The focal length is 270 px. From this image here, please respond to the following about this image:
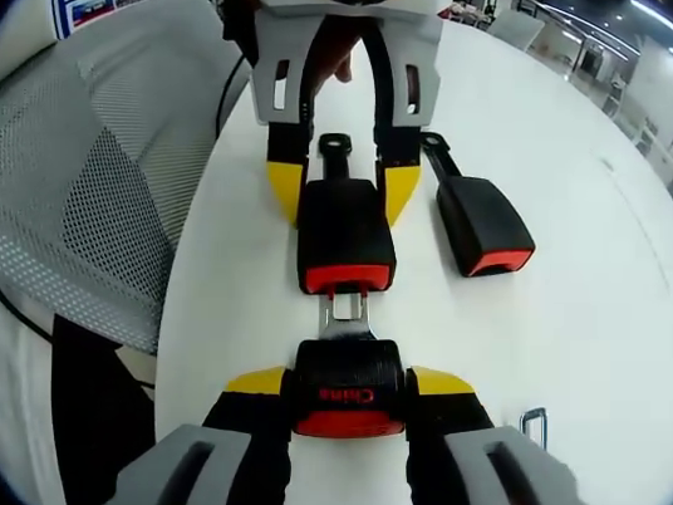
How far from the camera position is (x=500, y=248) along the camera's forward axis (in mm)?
134

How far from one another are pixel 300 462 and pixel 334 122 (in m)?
0.279

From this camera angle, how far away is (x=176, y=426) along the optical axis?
0.101m

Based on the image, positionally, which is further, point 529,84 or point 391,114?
point 529,84

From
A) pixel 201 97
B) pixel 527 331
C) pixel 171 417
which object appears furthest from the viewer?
pixel 201 97

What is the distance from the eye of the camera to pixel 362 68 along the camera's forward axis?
1.162 ft

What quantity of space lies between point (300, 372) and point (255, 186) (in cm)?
14.5

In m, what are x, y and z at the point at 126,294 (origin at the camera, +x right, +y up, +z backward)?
(-0.135, -0.026, -0.130)

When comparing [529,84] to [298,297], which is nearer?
[298,297]

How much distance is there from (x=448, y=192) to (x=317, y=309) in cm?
11.5

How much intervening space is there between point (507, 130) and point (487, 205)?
0.703 ft

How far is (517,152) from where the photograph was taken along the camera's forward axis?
0.801 feet

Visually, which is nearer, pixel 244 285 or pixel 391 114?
pixel 391 114

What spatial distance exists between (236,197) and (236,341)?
109mm

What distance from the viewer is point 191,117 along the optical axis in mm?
268

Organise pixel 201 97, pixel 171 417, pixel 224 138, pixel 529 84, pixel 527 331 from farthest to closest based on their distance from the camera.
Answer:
pixel 529 84, pixel 201 97, pixel 224 138, pixel 527 331, pixel 171 417

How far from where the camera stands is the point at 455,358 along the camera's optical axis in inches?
5.13

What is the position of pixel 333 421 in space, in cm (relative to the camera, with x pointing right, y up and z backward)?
(-0.1, -6.8, -9.2)

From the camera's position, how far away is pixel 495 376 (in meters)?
0.123

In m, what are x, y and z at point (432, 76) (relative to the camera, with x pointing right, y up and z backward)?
(0.050, 0.092, -0.109)

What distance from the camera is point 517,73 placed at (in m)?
0.447

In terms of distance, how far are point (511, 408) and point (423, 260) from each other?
0.368 ft

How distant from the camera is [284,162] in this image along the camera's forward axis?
138 mm
